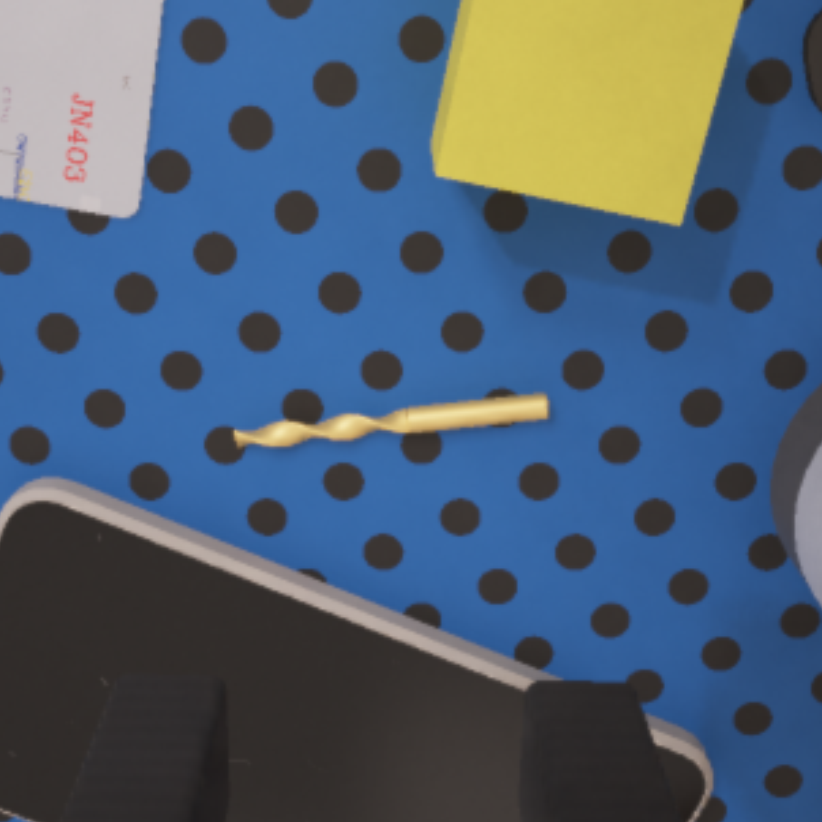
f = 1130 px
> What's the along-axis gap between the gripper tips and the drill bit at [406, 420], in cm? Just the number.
11.0
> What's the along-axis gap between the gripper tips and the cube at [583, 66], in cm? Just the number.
7.6
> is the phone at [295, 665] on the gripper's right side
No
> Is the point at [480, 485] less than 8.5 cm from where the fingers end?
No
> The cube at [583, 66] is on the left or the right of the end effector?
right
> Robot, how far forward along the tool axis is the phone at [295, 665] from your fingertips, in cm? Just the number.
10.6
